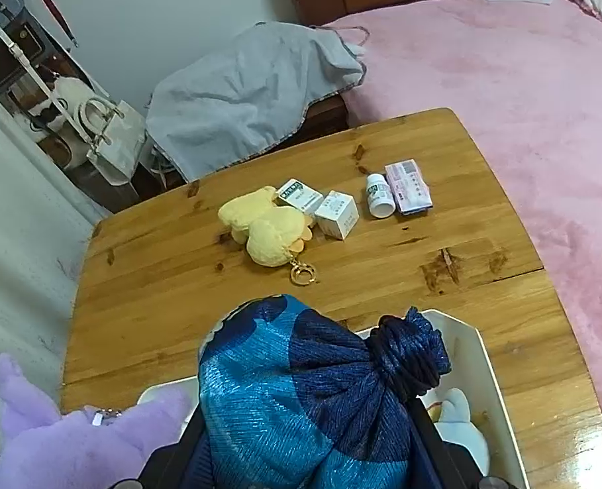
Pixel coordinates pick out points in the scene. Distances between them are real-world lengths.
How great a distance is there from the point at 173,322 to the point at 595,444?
50.0 cm

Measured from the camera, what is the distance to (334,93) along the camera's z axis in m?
0.992

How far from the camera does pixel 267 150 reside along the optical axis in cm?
100.2

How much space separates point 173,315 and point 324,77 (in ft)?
2.358

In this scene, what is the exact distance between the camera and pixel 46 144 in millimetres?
921

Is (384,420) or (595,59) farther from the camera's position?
(595,59)

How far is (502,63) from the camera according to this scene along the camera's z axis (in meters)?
0.827

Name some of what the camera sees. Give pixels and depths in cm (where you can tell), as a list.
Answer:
- wooden table [147, 287]: 55.7 cm
- white bottle [379, 194]: 48.1 cm
- blue drawstring pouch [306, 426]: 9.2 cm
- keyring [269, 227]

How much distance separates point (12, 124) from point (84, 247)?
0.348m

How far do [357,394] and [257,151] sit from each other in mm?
947

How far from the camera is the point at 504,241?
0.425 meters

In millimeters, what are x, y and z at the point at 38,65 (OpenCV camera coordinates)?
(-649, -475, 801)

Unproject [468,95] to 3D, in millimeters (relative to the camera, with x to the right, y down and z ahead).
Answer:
(348, -326, 779)

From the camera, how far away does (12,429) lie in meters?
0.134

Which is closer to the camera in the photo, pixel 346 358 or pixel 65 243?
pixel 346 358

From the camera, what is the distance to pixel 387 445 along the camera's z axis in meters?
0.090

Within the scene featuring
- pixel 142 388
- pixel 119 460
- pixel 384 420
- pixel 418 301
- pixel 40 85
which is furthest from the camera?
pixel 40 85

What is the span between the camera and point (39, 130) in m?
0.888
